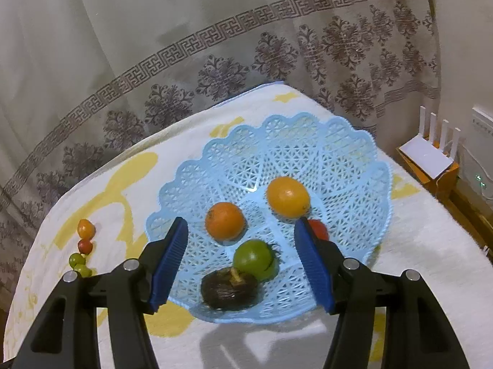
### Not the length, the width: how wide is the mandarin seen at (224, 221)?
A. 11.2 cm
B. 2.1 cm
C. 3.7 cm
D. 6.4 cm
C. 3.7 cm

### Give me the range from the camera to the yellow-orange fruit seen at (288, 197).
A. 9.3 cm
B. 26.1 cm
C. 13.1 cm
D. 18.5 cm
D. 18.5 cm

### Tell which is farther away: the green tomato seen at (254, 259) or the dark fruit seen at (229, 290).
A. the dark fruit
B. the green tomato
B. the green tomato

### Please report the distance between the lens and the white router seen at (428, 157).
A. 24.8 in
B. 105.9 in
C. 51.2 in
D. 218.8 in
A. 24.8 in

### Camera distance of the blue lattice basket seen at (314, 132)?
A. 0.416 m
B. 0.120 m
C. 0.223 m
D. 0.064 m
C. 0.223 m

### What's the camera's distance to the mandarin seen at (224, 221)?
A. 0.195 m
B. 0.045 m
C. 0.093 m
A. 0.195 m

